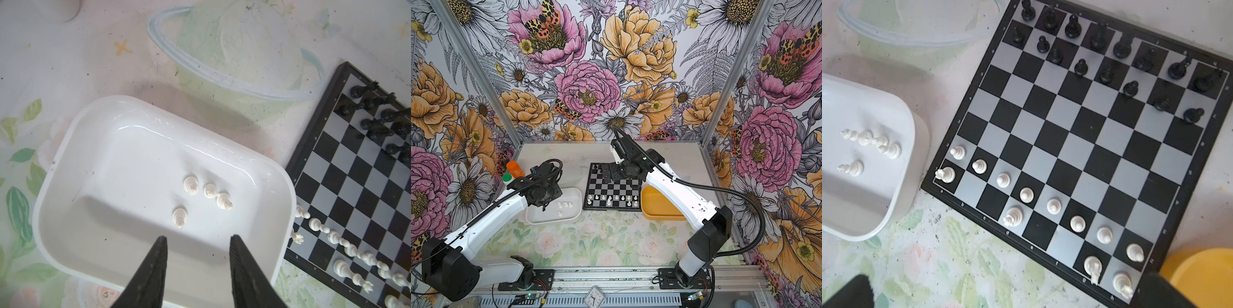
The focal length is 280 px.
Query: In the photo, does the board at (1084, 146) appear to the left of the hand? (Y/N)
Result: N
